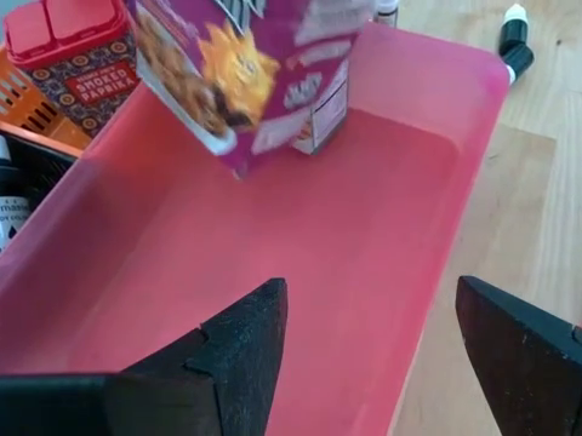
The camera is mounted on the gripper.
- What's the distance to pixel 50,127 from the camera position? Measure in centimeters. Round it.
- Approximately 30 cm
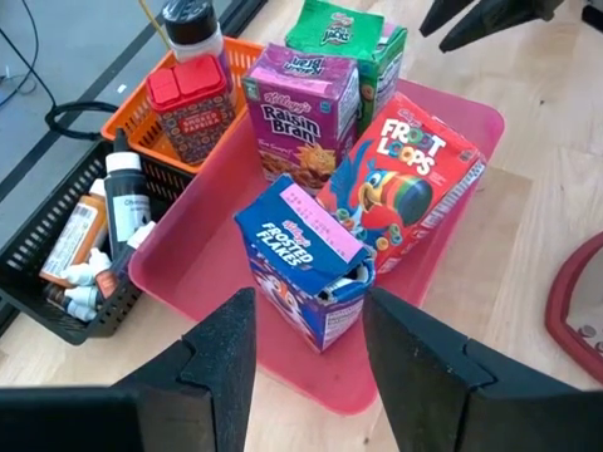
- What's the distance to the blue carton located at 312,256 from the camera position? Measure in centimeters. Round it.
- Approximately 21 cm
